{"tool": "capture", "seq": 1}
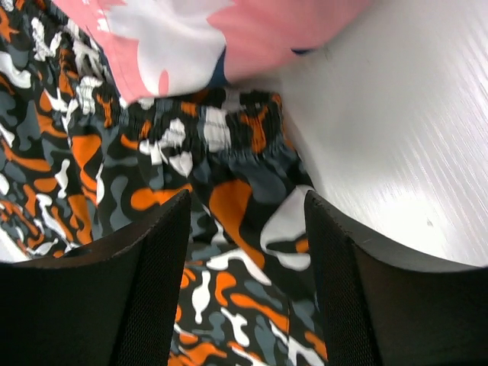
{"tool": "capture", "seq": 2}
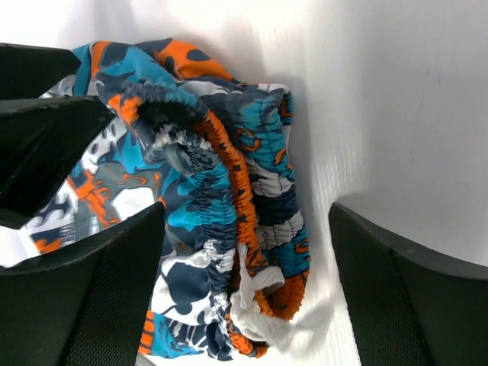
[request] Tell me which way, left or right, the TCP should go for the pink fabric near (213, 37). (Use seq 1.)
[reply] left
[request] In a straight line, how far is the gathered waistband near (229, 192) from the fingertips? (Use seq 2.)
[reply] 15 millimetres
